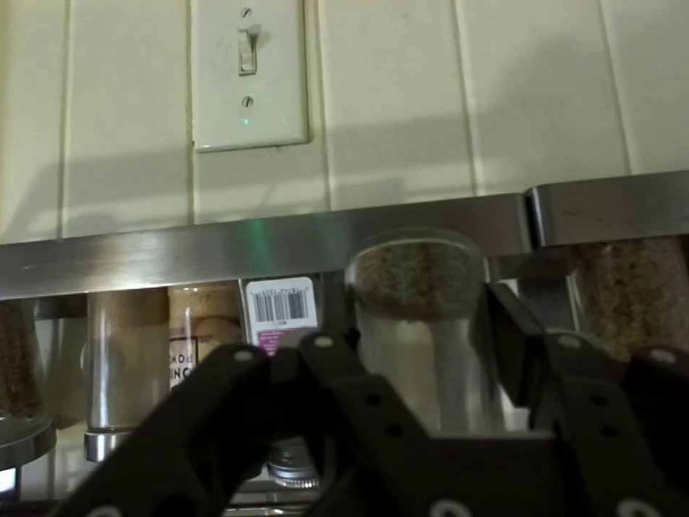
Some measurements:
Of the white-and-purple rectangular barcode label @ (282,309) and the surface at (619,481), the one with the larger depth is the white-and-purple rectangular barcode label @ (282,309).
Of the surface at (514,372) and the surface at (341,43), the one with the larger depth is the surface at (341,43).
Of the surface at (446,258) and the surface at (29,231), the one with the larger depth is the surface at (29,231).
The distance from the camera to the surface at (27,90) is 33.0 centimetres.
The estimated depth of the surface at (293,31) from the camera is 32.0 centimetres.
